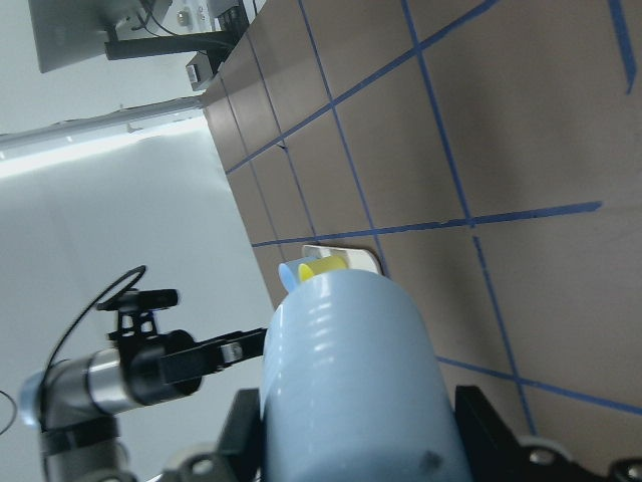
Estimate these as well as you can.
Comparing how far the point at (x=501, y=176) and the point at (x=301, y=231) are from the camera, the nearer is the point at (x=501, y=176).
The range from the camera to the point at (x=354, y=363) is 12.8 cm.
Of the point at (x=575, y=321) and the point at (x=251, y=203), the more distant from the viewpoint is the point at (x=251, y=203).
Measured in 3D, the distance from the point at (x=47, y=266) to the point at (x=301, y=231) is 125.4 cm.
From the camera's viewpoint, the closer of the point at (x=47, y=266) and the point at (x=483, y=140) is the point at (x=483, y=140).
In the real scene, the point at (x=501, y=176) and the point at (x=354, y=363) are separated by 49.8 cm, point to point.
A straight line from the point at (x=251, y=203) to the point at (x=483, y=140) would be 88.6 cm long.
